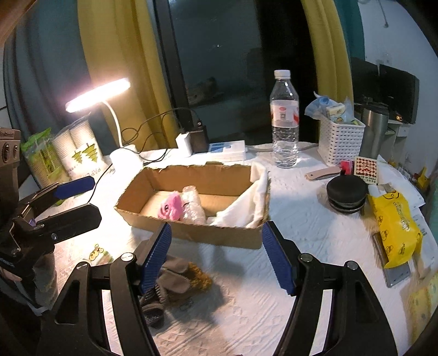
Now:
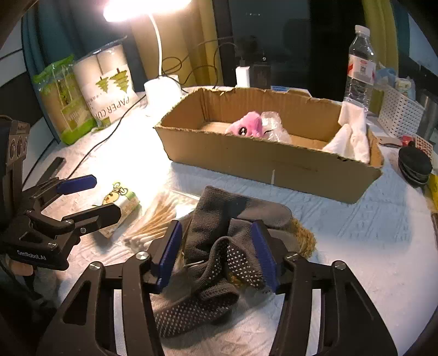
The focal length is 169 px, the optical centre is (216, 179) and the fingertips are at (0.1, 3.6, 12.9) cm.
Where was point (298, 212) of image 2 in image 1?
[208, 259]
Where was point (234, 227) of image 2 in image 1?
[160, 272]
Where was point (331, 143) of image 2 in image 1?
[225, 209]
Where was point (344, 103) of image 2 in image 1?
[254, 162]
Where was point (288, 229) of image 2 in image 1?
[187, 275]
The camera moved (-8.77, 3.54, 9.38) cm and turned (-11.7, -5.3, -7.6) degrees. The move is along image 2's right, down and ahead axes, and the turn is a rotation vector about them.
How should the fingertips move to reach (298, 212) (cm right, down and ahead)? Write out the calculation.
Same point in image 1: (208, 259)
Lens distortion: too large to triangulate
Estimated depth ≈ 16.1 cm
Right of the camera ≈ 8.7 cm
Down from the camera ≈ 3.5 cm
Offset = (right, down, depth) - fingertips = (8.7, 3.5, 16.1) - (0.1, 3.6, 12.9) = (8.6, -0.1, 3.2) cm
Between the fingers? no
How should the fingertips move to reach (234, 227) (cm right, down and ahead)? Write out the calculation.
Same point in image 1: (160, 272)
Lens distortion: too large to triangulate
Estimated depth ≈ 12.9 cm
Right of the camera = (x - centre x) × depth / focal length = (234 - 216) × 12.9 / 169 = 1.4 cm
Down from the camera = (y - centre y) × depth / focal length = (227 - 179) × 12.9 / 169 = 3.7 cm
Offset = (right, down, depth) - fingertips = (1.4, 3.7, 12.9) - (0.1, 3.6, 12.9) = (1.3, 0.1, 0.0) cm
Between the fingers? yes
